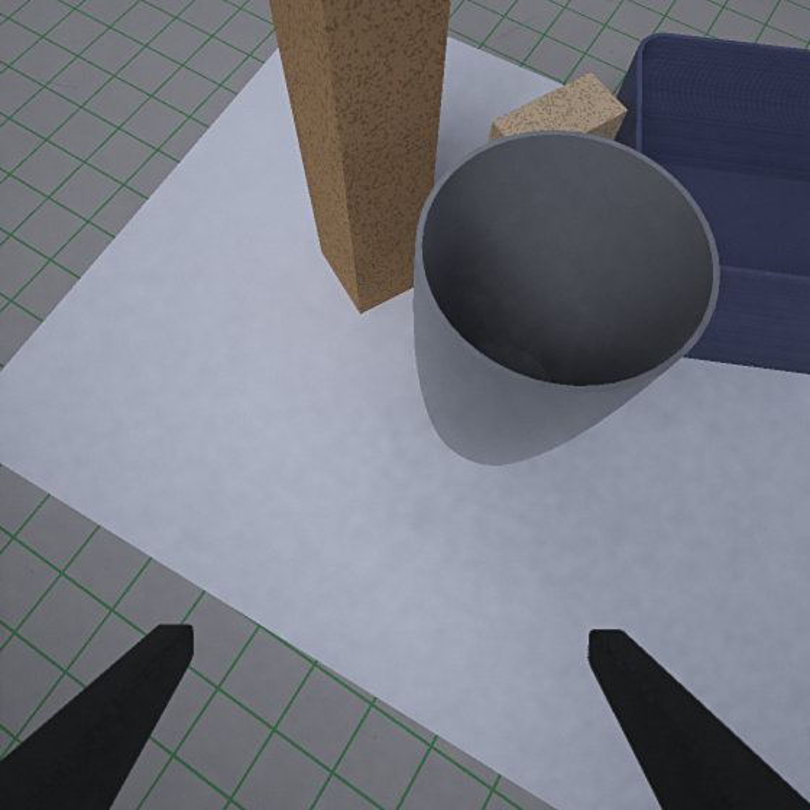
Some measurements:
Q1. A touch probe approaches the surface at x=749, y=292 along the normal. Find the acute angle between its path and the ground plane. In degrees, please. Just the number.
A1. 0

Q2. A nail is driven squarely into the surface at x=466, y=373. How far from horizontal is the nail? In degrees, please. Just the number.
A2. 1

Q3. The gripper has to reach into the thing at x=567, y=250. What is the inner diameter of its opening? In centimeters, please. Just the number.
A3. 8.3

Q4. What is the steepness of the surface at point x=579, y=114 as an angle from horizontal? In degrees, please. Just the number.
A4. 0

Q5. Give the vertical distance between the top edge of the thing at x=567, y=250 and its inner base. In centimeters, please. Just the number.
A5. 12.8

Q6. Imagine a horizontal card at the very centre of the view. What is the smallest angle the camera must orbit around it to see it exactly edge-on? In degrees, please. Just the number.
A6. 71

